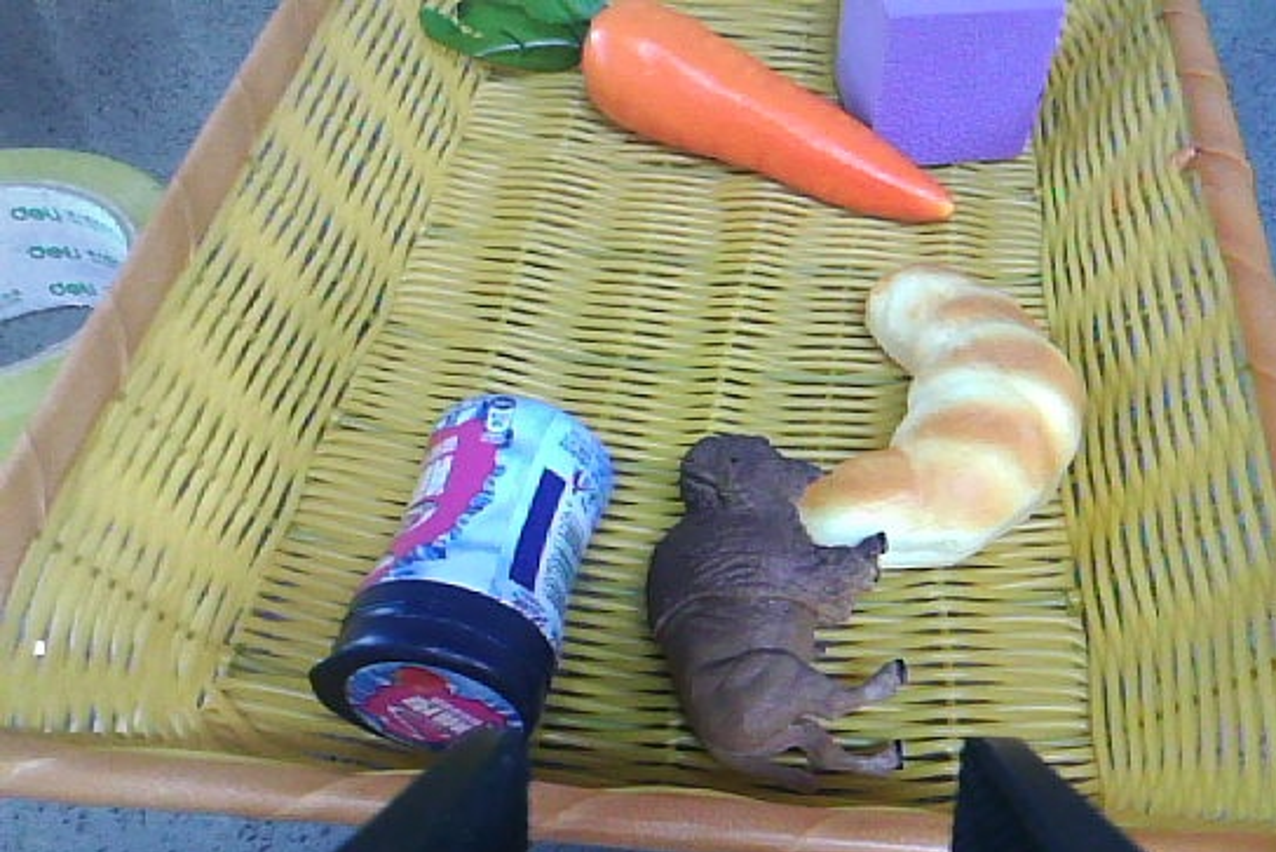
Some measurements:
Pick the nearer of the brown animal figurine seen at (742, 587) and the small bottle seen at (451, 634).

The small bottle.

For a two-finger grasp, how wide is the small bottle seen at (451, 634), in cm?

4.2 centimetres.

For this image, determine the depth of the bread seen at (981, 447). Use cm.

30.4 centimetres.

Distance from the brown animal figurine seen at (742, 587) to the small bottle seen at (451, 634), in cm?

7.2 centimetres.

